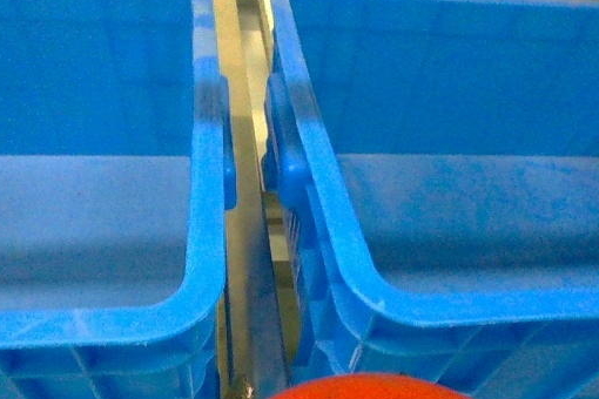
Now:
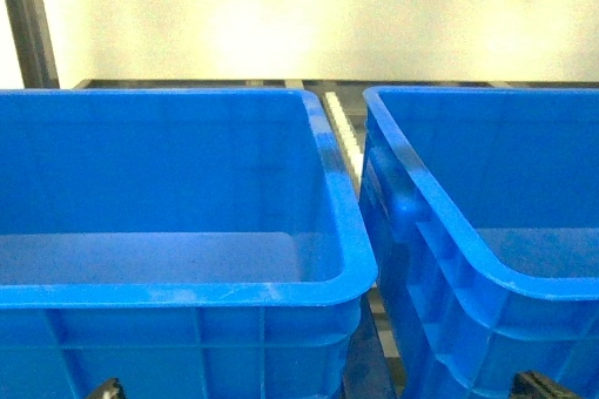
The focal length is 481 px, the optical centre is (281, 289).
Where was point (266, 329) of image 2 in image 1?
[86, 358]
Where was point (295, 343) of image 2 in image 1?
[128, 368]
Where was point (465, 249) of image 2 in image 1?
[338, 249]
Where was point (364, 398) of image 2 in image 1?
[252, 369]
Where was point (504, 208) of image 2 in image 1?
[432, 133]
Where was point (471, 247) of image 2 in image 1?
[345, 246]
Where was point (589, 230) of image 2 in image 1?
[518, 158]
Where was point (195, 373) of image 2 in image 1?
[17, 396]
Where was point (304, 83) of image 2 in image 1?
out of view
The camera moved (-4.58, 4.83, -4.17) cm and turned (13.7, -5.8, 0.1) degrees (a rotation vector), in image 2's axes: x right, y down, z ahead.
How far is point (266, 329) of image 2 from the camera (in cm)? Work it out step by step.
Match in image 1: (86, 358)
Lens distortion: small
Without the rotation = (86, 358) rotated by (-13.7, 5.8, -0.1) degrees = (130, 477)
Shift in y = 477 - 329 = 148 px
Pixels from centre = 477 - 289 = 188 px
Depth = (focal length * move down - pixels from centre * move ahead) / shift = (481 * 4.83 - 188 * (-4.17)) / 148 = (2323.23 - (-783.96)) / 148 = 3107.19 / 148 = 21.0 cm
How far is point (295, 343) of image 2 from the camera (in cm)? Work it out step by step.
Match in image 1: (128, 368)
Lens distortion: small
Without the rotation = (128, 368) rotated by (-13.7, 5.8, -0.1) degrees = (172, 490)
Shift in y = 490 - 343 = 147 px
Pixels from centre = 490 - 289 = 201 px
Depth = (focal length * move down - pixels from centre * move ahead) / shift = (481 * 4.83 - 201 * (-4.17)) / 147 = (2323.23 - (-838.17)) / 147 = 3161.4 / 147 = 21.5 cm
